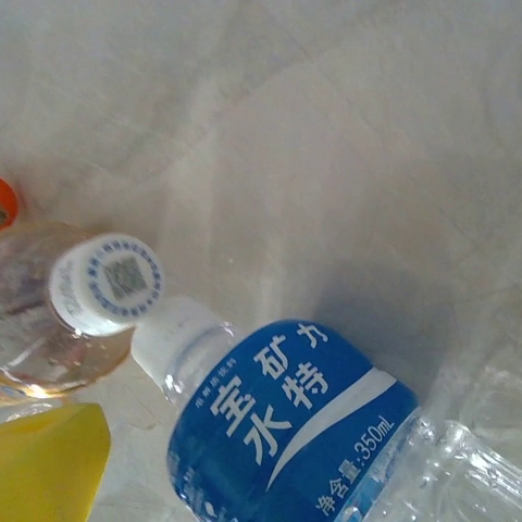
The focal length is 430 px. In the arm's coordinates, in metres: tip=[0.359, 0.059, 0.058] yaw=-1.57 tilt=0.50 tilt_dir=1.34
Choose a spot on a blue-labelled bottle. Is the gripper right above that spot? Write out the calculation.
Blue-labelled bottle: at (294, 432)
Spot straight below the gripper: (333, 404)
Gap right in the image ~ -0.006 m
Gap up in the image ~ -0.004 m
Image right, in the arm's axes = (cos(yaw), sin(yaw)) = (cos(-1.57), sin(-1.57)) = (0.001, -1.000)
Image up, in the arm's axes = (-sin(yaw), cos(yaw)) = (1.000, 0.001)
Move = gap right * image right + gap up * image up = -0.006 * (0.001, -1.000) + (-0.004) * (1.000, 0.001) = (-0.004, 0.006) m
New position = tip + move = (0.359, 0.059) + (-0.004, 0.006) = (0.355, 0.065) m
Distance to move = sqrt((-0.004)**2 + 0.006**2) = 0.007 m
Lined up (within 0.02 m)? 0.007 < 0.02, so yes
